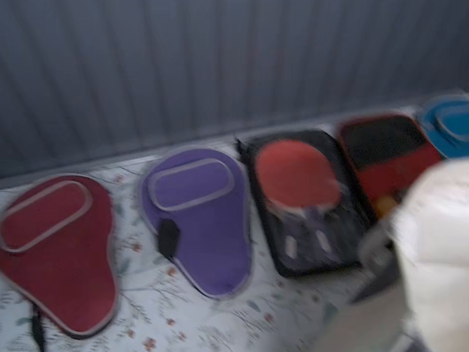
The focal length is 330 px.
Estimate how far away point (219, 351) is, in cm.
46.0
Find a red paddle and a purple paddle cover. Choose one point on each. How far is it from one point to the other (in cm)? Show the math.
Red paddle: at (297, 180), depth ≈ 58.5 cm
Purple paddle cover: at (193, 187), depth ≈ 58.2 cm
Difference across the image ≈ 18.5 cm
Depth difference = 58.5 − 58.2 = 0.3 cm
Straight-line distance = √(difference across the image² + depth difference²) = √(18.5² + 0.3²) = 18.5 cm
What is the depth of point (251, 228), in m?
0.567
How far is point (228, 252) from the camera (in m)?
0.525
